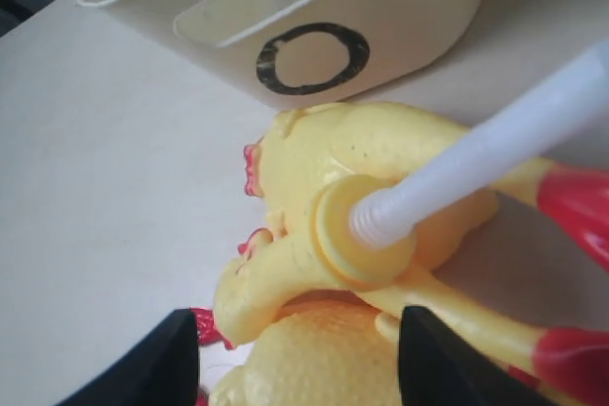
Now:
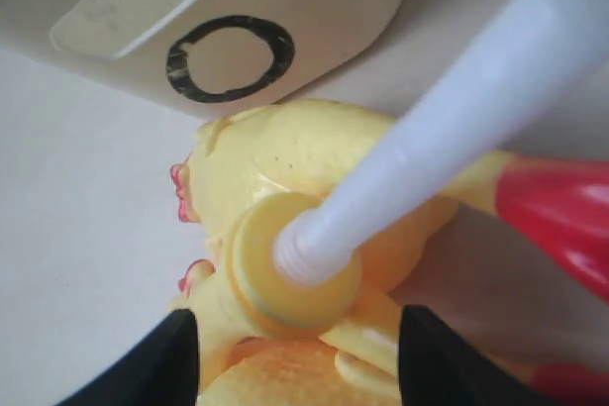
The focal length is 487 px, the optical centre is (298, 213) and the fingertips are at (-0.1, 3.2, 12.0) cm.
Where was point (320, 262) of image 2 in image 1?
[390, 229]
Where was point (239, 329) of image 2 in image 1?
[307, 279]
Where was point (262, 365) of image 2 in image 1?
[313, 319]
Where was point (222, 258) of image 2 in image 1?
[304, 220]
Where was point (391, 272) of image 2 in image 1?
[434, 257]
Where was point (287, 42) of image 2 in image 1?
[364, 49]
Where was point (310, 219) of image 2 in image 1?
[385, 195]
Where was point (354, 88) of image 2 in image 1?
[416, 95]
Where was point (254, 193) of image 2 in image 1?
[326, 175]
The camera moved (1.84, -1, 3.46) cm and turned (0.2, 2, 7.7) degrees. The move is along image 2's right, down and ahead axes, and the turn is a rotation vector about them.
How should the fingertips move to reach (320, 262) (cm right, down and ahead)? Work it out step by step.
In image 1: (390, 229)
Lens distortion: small
Without the rotation = (390, 229) rotated by (-0.2, -2, -7.7) degrees = (374, 219)
Disparity in x = 374 - 320 = 54 px
Pixels from centre = 374 - 298 = 76 px
Depth = (focal length * move right - pixels from centre * move ahead) / disparity = (487 * 1.84 - 76 * 3.46) / 54 = (896.08 - 262.96) / 54 = 633.12 / 54 = 11.7 cm
Right of the camera = (x - centre x) * depth / focal length = (320 - 298) * 11.7 / 487 = 0.5 cm
Down from the camera = (y - centre y) * depth / focal length = (262 - 213) * 11.7 / 487 = 1.2 cm
Offset = (right, down, depth) - fingertips = (0.5, 1.2, 11.7) - (-0.1, 3.2, 12.0) = (0.6, -2.0, -0.3) cm
Is that point where the fingertips would close? no
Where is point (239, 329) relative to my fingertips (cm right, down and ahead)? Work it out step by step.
In image 1: (307, 279)
Lens distortion: small
Without the rotation = (307, 279) rotated by (-0.2, -2, -7.7) degrees = (299, 280)
Disparity in x = 299 - 239 = 60 px
Pixels from centre = 299 - 298 = 1 px
Depth = (focal length * move right - pixels from centre * move ahead) / disparity = (487 * 1.84 - 1 * 3.46) / 60 = (896.08 - 3.46) / 60 = 892.62 / 60 = 14.9 cm
Right of the camera = (x - centre x) * depth / focal length = (239 - 298) * 14.9 / 487 = -1.8 cm
Down from the camera = (y - centre y) * depth / focal length = (329 - 213) * 14.9 / 487 = 3.5 cm
Offset = (right, down, depth) - fingertips = (-1.8, 3.5, 14.9) - (-0.1, 3.2, 12.0) = (-1.7, 0.3, 2.9) cm
Is that point where the fingertips would close? no
